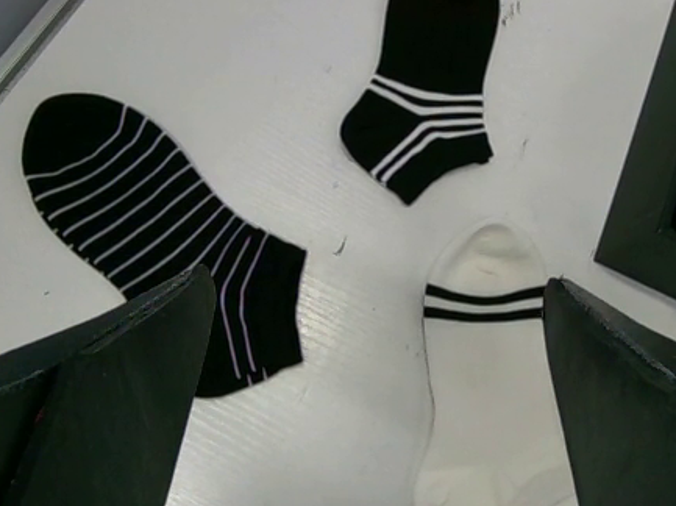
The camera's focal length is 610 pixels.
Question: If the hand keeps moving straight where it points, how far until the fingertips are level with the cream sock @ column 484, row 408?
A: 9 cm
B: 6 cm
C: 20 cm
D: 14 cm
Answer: B

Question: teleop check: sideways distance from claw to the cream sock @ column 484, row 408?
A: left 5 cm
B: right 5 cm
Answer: B

